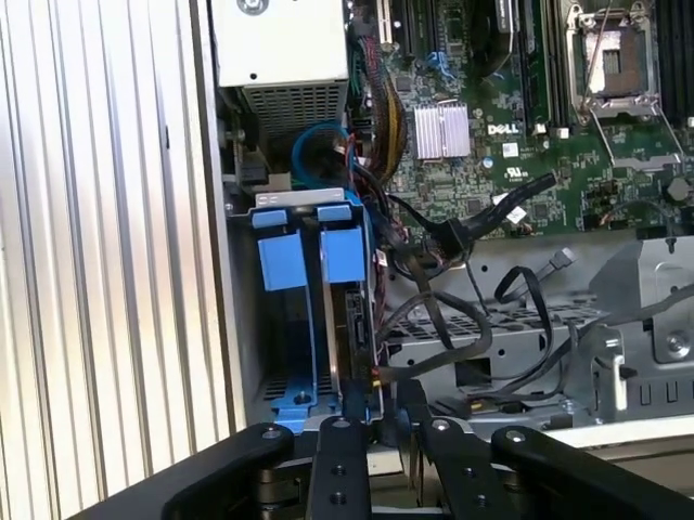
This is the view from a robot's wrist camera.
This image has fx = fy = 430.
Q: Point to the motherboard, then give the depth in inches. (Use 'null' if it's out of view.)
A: (542, 142), 14 inches
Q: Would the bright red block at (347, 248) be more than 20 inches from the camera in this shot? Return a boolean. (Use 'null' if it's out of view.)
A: null
